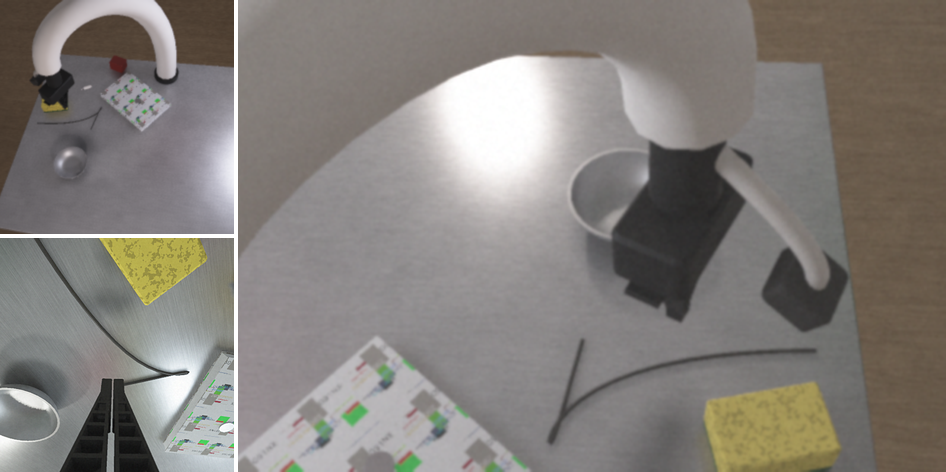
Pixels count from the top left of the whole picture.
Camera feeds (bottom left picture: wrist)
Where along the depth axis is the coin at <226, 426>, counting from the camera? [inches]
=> 10.1
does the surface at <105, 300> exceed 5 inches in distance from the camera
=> yes
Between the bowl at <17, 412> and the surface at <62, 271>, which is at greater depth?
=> bowl at <17, 412>
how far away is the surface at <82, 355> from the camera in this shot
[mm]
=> 202
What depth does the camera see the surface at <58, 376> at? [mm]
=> 219
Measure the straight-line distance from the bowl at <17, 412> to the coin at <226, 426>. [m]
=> 0.336
